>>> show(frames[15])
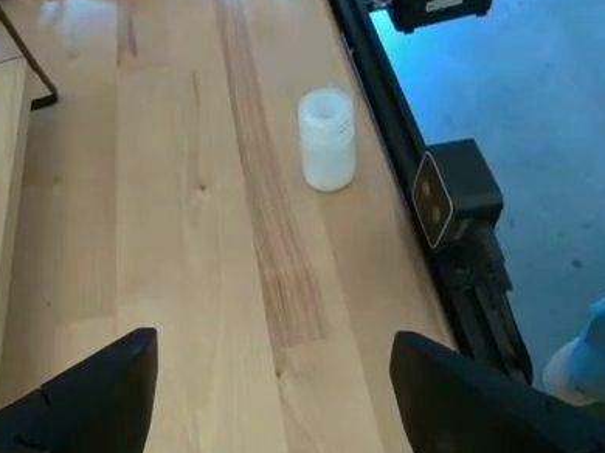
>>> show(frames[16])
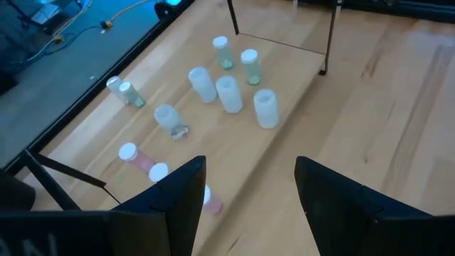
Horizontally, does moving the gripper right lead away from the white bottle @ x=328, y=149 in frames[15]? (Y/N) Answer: N
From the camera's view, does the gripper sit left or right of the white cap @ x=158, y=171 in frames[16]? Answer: right
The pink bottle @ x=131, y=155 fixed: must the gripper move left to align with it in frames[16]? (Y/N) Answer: Y
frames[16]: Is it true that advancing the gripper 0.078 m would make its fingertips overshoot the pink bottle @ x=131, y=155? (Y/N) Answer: N
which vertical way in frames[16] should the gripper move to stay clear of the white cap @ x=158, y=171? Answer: up
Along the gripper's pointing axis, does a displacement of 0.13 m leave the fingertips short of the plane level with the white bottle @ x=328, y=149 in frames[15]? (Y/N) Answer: Y
